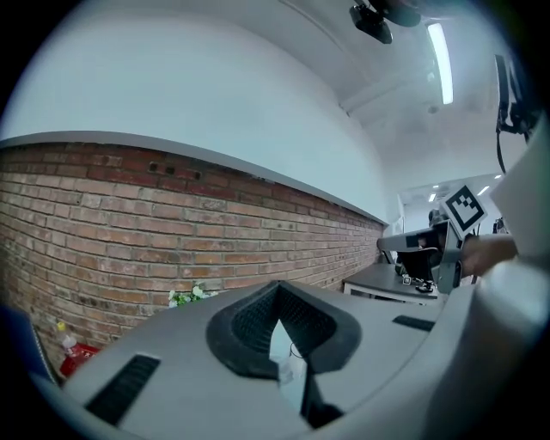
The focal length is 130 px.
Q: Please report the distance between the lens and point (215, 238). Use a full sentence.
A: In camera coordinates, point (215, 238) has a depth of 0.515 meters.
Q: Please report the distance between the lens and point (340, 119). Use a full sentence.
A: In camera coordinates, point (340, 119) has a depth of 1.122 meters.
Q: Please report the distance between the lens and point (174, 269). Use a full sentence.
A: In camera coordinates, point (174, 269) has a depth of 0.409 meters.
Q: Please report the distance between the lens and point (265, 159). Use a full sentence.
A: In camera coordinates, point (265, 159) has a depth of 0.527 meters.
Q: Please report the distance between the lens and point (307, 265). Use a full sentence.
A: In camera coordinates, point (307, 265) has a depth of 0.799 meters.
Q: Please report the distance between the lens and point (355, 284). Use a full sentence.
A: In camera coordinates, point (355, 284) has a depth of 0.955 meters.
